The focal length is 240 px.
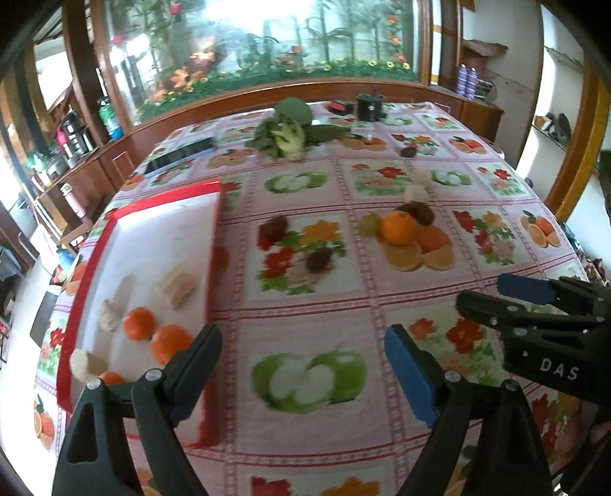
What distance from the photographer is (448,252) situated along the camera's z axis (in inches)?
8.56

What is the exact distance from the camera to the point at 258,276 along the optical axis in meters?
0.220

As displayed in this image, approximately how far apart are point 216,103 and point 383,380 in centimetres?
133.1

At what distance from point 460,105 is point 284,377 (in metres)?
1.586

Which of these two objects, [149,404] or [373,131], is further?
[373,131]

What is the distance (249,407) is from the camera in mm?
147

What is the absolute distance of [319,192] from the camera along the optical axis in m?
0.288

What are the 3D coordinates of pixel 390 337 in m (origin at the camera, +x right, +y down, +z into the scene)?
(0.043, 0.036, 0.105)

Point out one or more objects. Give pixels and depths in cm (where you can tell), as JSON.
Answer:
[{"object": "red-rimmed tray", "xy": [95, 267]}, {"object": "printed tablecloth", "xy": [305, 305], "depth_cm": 19.8}]

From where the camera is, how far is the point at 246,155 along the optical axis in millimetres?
380

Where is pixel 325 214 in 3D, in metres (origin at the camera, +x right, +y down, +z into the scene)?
(0.026, -0.054, 0.262)

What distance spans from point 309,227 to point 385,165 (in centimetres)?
17.7

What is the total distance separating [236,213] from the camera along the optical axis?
0.281 meters

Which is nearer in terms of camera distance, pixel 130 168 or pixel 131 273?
pixel 131 273

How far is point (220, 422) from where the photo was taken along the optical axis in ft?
0.458

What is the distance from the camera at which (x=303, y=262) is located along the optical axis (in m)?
0.226

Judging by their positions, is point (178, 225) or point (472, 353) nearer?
point (472, 353)

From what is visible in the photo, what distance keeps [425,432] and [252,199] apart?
312 mm
